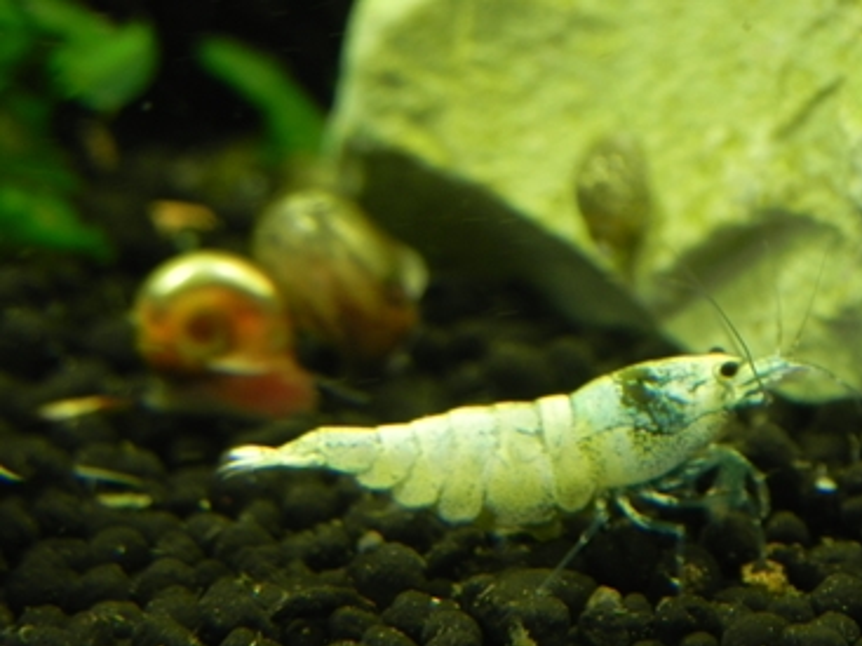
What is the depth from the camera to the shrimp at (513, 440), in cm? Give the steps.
Opposite edges: (228, 474), (788, 359)
Actual size across the view ≈ 2.6 cm
Size in pixels = √((788 - 228)² + (474 - 359)²) = 572 px
Focal length ≈ 3560 px
Depth = focal length · actual size / size in pixels = 3560 · 2.6 / 572 = 16.2 cm
